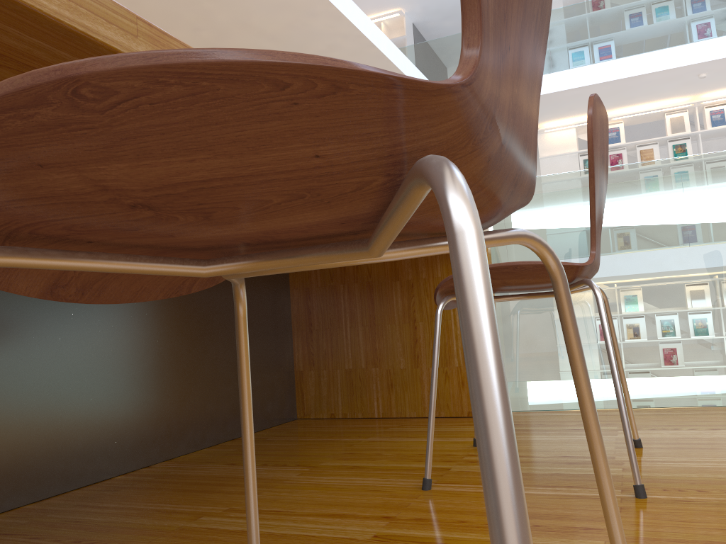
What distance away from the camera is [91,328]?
1.42 metres

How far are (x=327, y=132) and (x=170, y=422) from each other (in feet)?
5.04

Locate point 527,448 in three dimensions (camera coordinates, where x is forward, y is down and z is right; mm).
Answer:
(1460, 409, 381)

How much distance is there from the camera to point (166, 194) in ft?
0.93

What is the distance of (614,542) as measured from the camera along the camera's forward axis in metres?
0.49

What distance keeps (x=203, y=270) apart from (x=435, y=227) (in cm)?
15

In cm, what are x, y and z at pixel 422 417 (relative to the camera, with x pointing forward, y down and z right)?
(207, 48, 20)

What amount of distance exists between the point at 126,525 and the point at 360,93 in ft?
3.37

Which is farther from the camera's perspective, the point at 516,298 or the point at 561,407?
the point at 561,407

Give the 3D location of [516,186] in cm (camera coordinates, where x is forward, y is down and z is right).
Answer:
(40, -5, 10)

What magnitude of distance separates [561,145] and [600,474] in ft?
26.4

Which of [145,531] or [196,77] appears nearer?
[196,77]

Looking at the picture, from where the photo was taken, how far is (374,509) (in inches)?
41.0

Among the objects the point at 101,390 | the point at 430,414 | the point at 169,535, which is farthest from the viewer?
the point at 101,390

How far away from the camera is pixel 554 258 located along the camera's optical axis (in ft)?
1.57

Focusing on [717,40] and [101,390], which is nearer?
[101,390]

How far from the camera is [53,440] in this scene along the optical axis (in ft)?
4.27

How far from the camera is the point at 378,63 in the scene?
240 inches

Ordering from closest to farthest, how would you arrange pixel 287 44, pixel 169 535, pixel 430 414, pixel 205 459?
pixel 169 535, pixel 430 414, pixel 205 459, pixel 287 44

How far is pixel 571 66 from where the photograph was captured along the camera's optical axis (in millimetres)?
6916

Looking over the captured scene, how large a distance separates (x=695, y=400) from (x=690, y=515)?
1.12 metres

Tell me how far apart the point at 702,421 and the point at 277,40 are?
195 inches

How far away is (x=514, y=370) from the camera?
206 cm
